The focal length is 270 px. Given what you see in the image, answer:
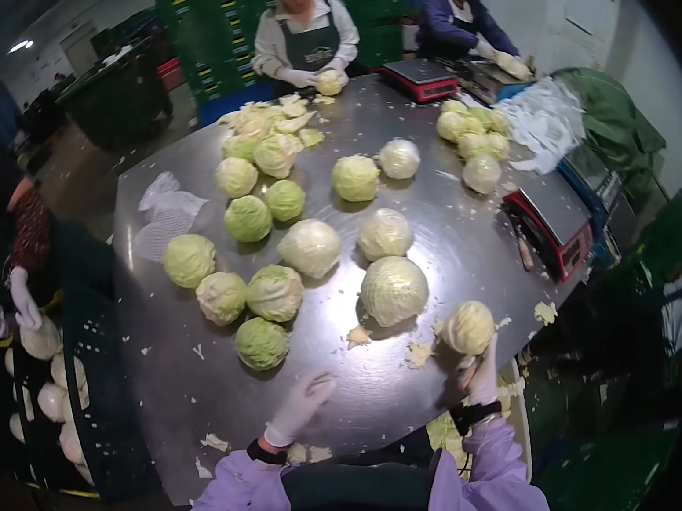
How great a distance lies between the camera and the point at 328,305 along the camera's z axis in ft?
2.057

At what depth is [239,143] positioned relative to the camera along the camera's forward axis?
74.9 centimetres

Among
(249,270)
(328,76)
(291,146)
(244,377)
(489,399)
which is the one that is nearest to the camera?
(489,399)

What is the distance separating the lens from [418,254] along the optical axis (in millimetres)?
683

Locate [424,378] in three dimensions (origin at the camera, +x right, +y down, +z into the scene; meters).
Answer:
(0.192, 0.272, 0.540)

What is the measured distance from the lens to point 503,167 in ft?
2.820

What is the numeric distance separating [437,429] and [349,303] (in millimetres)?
603

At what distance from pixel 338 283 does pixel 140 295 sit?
0.582m

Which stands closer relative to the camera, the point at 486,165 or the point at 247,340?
the point at 247,340

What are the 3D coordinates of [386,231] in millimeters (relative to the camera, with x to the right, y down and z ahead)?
(99, -52, 577)

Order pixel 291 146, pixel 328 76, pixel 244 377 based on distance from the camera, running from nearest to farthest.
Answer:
1. pixel 244 377
2. pixel 291 146
3. pixel 328 76

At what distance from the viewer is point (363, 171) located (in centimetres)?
66.5

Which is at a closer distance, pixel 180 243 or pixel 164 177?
pixel 180 243

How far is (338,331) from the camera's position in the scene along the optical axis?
589 millimetres

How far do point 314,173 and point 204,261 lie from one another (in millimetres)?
414

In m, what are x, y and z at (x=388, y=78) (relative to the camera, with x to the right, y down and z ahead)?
(0.240, -0.812, 1.045)

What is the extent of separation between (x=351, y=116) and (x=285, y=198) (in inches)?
21.43

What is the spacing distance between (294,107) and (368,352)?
0.930 meters

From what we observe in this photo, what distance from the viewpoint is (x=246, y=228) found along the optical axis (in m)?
0.627

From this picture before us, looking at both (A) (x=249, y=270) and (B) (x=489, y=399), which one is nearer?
(B) (x=489, y=399)

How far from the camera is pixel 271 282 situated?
1.701 feet

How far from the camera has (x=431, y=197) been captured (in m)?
0.769

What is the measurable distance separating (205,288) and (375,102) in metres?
0.980
